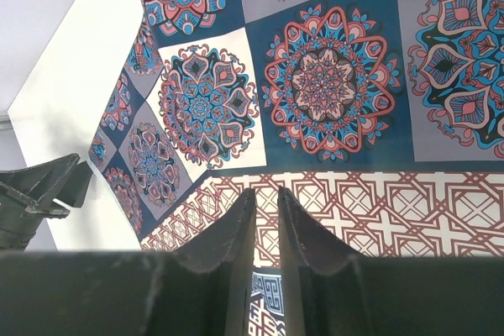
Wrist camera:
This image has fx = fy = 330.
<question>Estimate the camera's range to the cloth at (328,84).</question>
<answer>0.231 m</answer>
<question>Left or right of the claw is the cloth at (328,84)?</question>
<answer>right</answer>
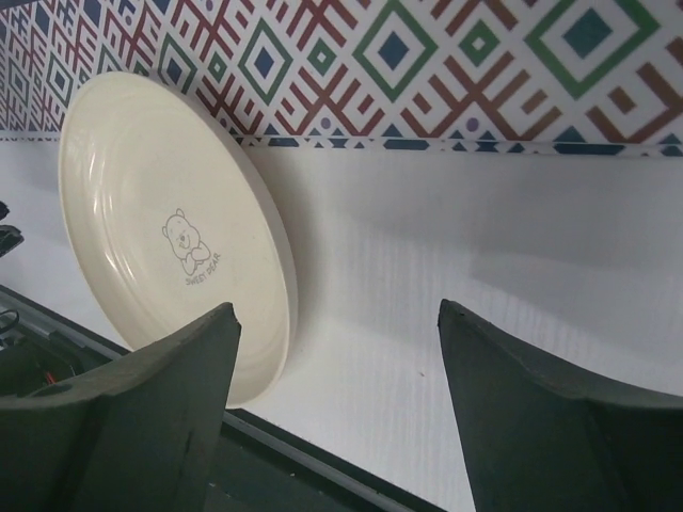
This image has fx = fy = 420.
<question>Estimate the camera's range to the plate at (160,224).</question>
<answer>0.271 m</answer>
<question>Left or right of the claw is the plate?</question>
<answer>left</answer>
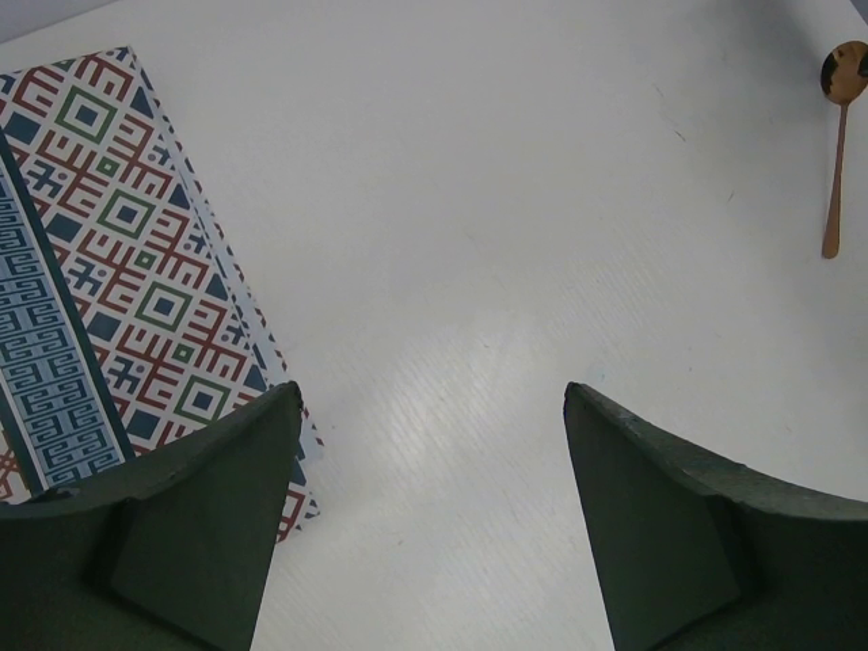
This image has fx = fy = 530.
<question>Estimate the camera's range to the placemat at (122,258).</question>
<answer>0.317 m</answer>
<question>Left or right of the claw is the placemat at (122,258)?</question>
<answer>left</answer>
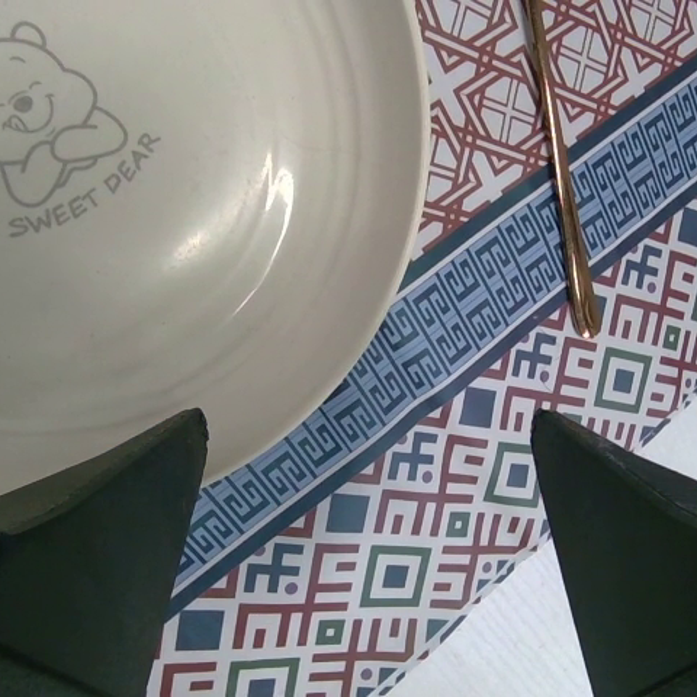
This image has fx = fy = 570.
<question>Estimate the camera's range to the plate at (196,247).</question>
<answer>0.166 m</answer>
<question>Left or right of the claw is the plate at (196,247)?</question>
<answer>left</answer>
